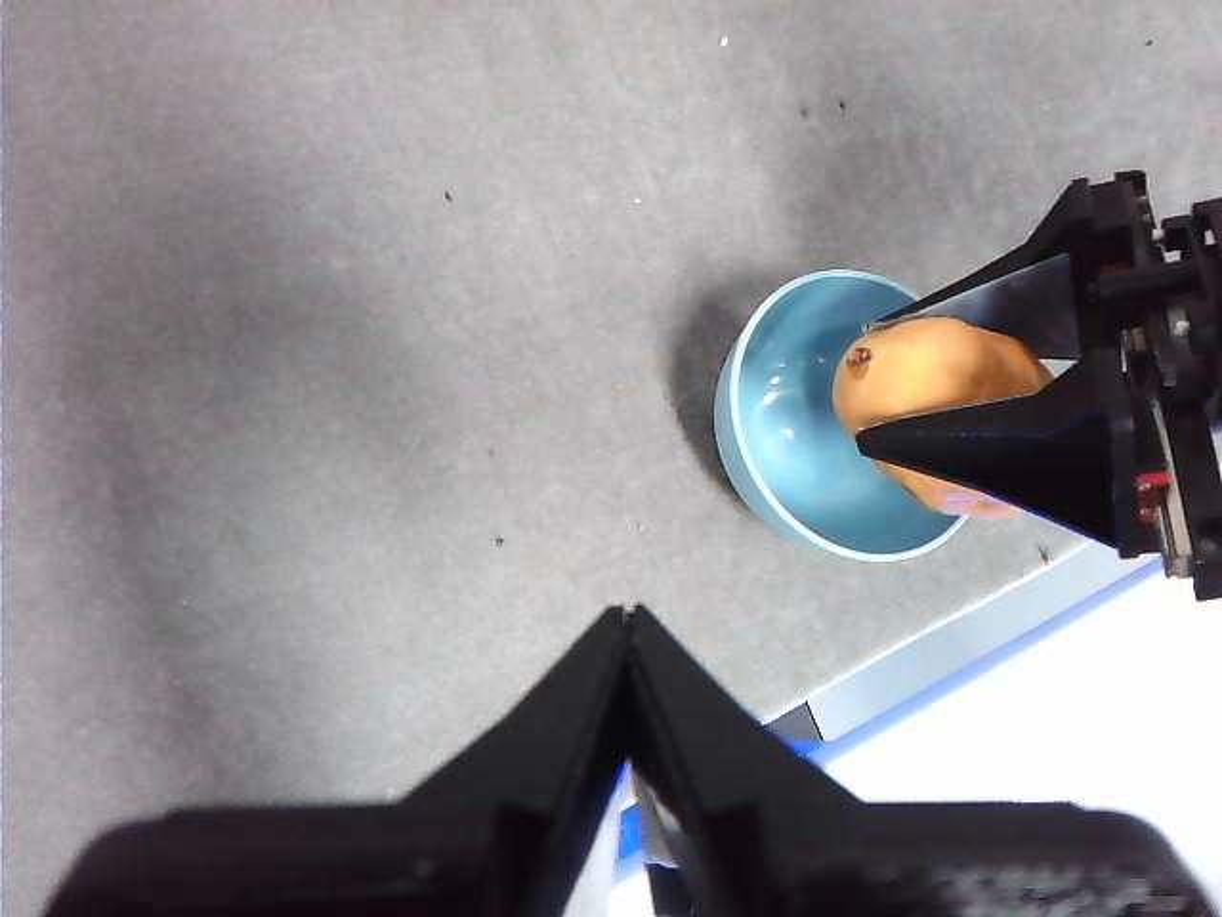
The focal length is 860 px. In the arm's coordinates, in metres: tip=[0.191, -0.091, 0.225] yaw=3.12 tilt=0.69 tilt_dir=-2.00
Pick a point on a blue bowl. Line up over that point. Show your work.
Blue bowl: at (791, 459)
Going straight down, the gripper lands at: (450, 686)
Error right in the image ≈ 0.146 m
Error up in the image ≈ 0.098 m
Image right, in the arm's axes = (cos(yaw), sin(yaw)) = (cos(3.12), sin(3.12)) = (-1.000, 0.022)
Image up, in the arm's axes = (-sin(yaw), cos(yaw)) = (-0.022, -1.000)
Move = error right * image right + error up * image up = 0.146 * (-1.000, 0.022) + 0.098 * (-0.022, -1.000) = (-0.148, -0.095) m
Target = tip + move = (0.191, -0.091) + (-0.148, -0.095) = (0.043, -0.186) m
Length of the move = sqrt((-0.148)^2 + (-0.095)^2) = 0.176 m
Lined up before moving (within 0.02 m)? 0.176 >= 0.02, so no
